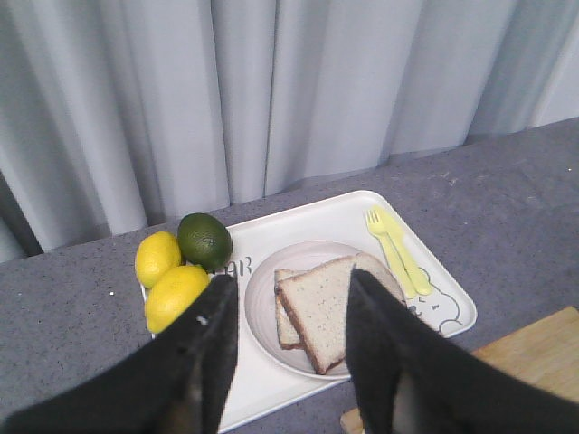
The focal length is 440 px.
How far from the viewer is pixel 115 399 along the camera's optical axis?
0.062m

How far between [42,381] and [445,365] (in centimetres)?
52.8

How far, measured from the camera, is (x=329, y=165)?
780mm

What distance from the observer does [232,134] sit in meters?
0.611

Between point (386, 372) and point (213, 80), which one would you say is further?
point (213, 80)

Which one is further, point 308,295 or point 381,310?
point 308,295

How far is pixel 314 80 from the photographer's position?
2.119ft

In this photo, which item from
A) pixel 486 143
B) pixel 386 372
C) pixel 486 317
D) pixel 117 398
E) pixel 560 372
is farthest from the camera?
pixel 486 143

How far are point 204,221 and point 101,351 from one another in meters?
0.185

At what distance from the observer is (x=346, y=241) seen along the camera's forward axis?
2.072 feet

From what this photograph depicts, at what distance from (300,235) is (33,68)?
0.385m

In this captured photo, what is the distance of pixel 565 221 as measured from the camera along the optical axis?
67.8cm

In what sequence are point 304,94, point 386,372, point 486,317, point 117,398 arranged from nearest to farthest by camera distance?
point 117,398
point 386,372
point 486,317
point 304,94

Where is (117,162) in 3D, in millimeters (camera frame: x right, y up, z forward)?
(-219, 44, 565)

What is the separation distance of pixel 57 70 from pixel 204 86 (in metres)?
0.155

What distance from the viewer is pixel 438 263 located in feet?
1.945

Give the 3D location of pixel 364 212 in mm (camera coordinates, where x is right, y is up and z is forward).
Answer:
(113, -23, 675)

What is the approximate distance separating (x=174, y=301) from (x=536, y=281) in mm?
466

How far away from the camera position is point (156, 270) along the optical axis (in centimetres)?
52.3

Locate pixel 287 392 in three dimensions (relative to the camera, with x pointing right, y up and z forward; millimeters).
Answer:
(-3, -207, 471)

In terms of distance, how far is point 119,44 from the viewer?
0.508 m

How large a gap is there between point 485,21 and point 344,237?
390 mm

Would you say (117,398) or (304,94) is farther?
(304,94)
